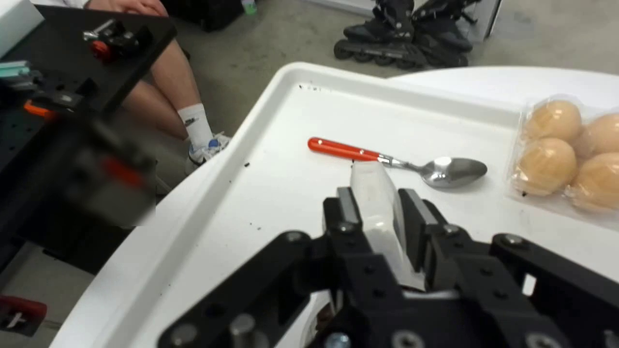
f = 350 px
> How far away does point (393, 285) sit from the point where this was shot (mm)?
About 93 mm
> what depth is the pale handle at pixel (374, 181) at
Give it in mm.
About 171 mm
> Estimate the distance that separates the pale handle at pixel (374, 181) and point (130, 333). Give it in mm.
About 293 mm
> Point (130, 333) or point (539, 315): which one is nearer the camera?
Point (539, 315)
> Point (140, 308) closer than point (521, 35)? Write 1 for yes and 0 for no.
1
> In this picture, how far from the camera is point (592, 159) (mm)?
About 310 mm
